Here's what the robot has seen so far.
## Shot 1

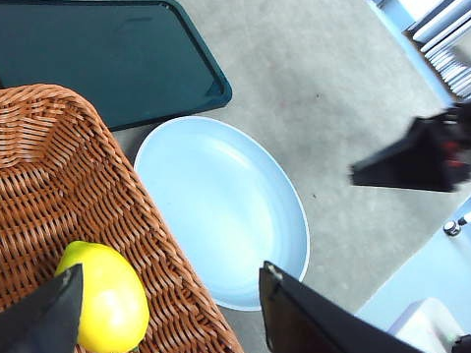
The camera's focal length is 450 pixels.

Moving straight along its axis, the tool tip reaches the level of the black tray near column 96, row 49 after 0.374 m.
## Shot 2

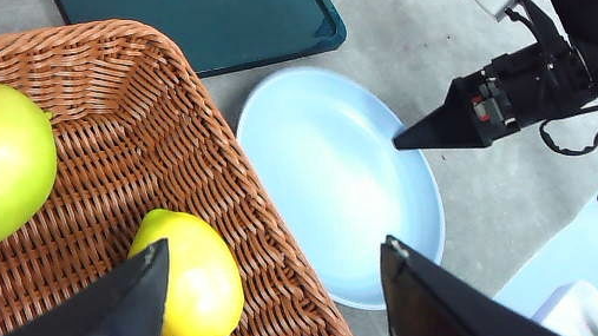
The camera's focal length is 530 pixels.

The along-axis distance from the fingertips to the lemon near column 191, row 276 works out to 0.121 m.
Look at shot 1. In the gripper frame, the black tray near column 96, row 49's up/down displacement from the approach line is 0.043 m up.
